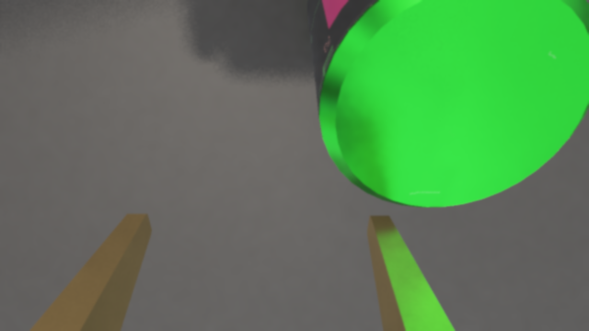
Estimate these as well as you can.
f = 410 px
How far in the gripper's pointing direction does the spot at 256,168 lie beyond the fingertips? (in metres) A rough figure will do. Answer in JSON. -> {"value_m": 0.11}
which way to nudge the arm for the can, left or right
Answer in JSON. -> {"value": "right"}
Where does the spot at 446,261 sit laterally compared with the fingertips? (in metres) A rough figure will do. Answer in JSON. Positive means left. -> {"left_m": -0.13}
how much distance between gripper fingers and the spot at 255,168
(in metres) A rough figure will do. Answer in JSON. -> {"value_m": 0.12}
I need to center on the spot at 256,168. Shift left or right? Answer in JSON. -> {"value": "left"}
